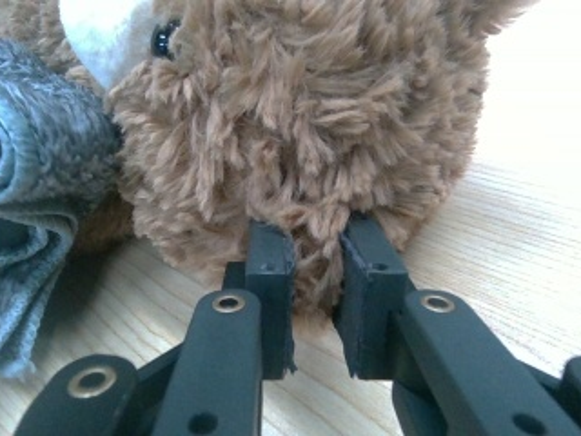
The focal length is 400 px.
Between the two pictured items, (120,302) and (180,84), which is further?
(120,302)

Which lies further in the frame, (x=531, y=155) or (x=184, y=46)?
(x=531, y=155)

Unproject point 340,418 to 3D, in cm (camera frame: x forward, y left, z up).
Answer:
(11.1, -1.4, -5.6)

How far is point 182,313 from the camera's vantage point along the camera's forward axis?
0.15 meters

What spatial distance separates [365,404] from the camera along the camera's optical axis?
4.42 inches

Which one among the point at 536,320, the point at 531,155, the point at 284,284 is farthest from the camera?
the point at 531,155

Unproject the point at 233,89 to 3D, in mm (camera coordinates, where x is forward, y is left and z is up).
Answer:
(81, 12, 26)

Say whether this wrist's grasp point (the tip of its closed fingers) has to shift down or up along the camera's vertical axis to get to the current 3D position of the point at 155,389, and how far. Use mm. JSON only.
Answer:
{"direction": "down", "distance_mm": 21}

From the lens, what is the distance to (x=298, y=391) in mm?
120

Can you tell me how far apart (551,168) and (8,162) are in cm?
18.0

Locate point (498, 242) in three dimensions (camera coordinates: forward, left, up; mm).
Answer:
(136, -70, -8)

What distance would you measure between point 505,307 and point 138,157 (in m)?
0.11

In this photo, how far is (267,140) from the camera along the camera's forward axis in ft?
0.27

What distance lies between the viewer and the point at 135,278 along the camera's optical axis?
0.17m

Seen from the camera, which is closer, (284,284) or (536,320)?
(284,284)

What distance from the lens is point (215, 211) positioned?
9.0 cm

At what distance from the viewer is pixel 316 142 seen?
0.08 meters

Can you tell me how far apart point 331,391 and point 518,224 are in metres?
0.09

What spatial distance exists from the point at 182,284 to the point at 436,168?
10.9 centimetres

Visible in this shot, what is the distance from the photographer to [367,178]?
0.09 m

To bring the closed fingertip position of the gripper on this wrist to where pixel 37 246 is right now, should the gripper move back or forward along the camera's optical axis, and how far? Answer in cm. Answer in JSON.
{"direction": "forward", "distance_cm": 2.5}

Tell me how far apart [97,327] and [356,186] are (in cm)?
12.6

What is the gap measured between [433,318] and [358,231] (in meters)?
0.03

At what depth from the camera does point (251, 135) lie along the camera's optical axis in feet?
0.28

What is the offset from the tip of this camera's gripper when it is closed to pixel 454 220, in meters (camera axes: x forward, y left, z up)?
(0.034, -0.055, 0.005)

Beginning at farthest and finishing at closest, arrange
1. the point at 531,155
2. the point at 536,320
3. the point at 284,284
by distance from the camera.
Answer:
the point at 531,155 > the point at 536,320 > the point at 284,284

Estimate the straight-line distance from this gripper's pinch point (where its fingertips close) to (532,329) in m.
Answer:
0.07
